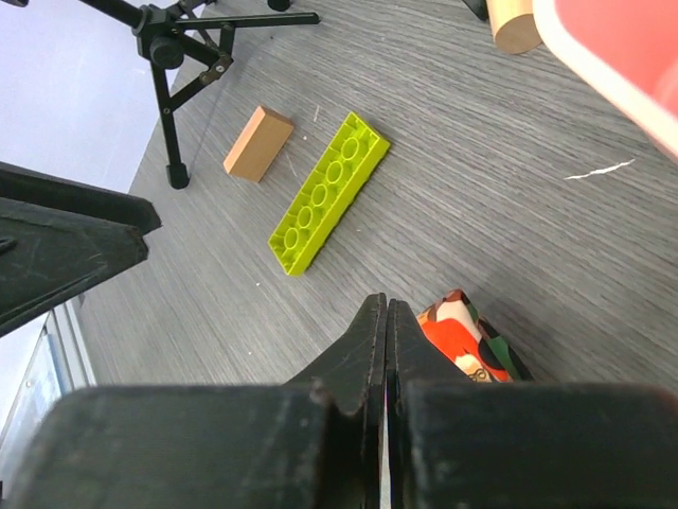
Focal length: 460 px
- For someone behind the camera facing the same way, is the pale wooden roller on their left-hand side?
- no
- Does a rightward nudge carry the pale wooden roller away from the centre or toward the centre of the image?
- away from the centre
